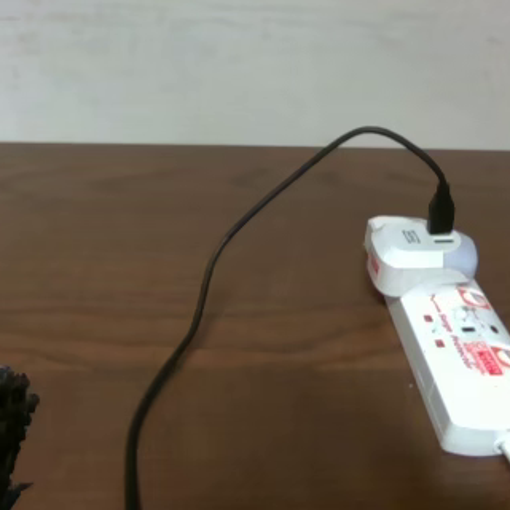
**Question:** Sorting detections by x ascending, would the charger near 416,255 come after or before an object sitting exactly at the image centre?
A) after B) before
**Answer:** A) after

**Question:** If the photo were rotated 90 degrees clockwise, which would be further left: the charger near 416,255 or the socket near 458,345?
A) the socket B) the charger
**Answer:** A) the socket

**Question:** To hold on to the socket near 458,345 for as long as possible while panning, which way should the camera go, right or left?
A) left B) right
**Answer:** B) right

